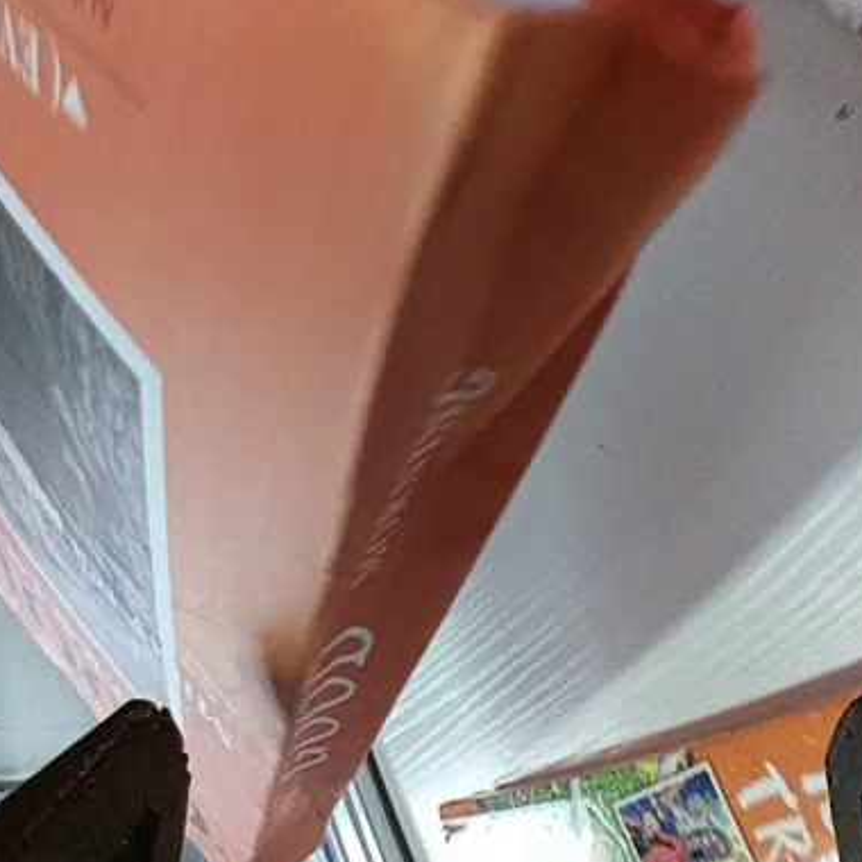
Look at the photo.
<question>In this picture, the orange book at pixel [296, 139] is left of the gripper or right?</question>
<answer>left</answer>
